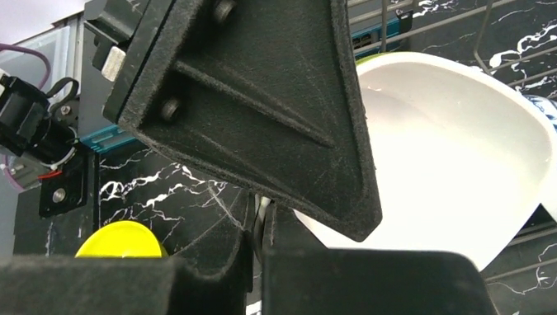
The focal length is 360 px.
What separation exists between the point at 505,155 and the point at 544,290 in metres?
0.234

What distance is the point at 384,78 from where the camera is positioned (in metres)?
0.140

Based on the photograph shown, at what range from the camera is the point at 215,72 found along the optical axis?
0.097 meters

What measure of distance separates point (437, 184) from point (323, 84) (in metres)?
0.101

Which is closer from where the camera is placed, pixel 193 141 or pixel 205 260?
pixel 205 260

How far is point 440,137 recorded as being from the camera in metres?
0.165

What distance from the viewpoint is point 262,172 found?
111mm

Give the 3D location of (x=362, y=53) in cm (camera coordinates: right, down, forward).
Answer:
(11.0, -13.6, 46.3)

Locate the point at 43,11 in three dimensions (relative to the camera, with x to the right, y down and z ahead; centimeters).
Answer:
(-43.7, -27.1, 66.0)

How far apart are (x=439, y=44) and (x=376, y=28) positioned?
8.6cm

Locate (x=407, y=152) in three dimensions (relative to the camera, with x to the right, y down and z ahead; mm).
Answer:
(62, -3, 171)

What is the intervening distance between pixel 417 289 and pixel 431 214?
16.2 cm

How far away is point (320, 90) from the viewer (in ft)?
0.344

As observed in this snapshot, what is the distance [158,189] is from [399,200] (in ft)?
1.165

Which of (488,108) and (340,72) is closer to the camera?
(340,72)

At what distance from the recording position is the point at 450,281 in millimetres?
32

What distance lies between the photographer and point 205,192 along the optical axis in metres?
0.442

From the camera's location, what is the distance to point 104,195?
18.97 inches

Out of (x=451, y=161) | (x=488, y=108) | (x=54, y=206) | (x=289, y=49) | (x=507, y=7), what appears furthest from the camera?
(x=54, y=206)

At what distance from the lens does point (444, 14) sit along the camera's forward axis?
1.518ft

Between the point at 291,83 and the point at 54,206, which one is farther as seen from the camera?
the point at 54,206

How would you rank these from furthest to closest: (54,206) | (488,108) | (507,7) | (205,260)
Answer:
(54,206)
(507,7)
(488,108)
(205,260)

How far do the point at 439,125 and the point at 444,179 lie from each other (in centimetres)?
2.8
